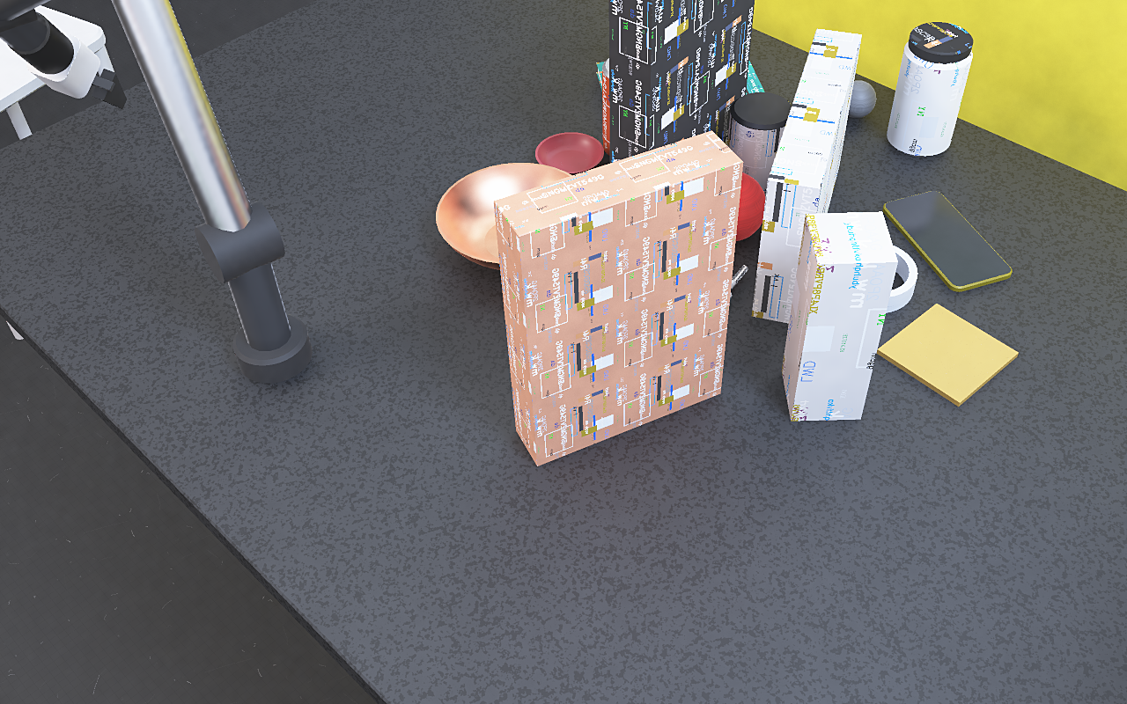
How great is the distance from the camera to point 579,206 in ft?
2.994

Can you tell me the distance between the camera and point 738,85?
53.33 inches

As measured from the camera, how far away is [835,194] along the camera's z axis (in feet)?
4.505

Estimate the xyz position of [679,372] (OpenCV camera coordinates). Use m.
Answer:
(0.112, 0.020, 1.100)

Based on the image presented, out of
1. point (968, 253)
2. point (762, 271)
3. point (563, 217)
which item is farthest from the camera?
point (968, 253)

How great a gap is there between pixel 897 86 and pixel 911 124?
0.049 m

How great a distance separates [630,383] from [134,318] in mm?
575

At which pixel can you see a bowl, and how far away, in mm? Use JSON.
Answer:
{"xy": [570, 152], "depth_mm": 1442}

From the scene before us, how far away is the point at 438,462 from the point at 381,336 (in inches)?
7.50

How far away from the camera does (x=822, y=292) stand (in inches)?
39.44

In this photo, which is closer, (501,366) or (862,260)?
(862,260)

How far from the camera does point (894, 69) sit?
166.3cm

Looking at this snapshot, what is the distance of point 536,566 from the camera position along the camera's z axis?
1020 millimetres

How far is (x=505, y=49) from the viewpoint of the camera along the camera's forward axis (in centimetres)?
162.5

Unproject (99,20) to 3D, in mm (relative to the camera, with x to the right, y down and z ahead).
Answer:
(-1243, -889, 3053)

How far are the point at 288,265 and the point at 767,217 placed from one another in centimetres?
55.4

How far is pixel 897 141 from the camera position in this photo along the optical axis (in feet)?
4.642

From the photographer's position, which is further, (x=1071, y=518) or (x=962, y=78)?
(x=962, y=78)
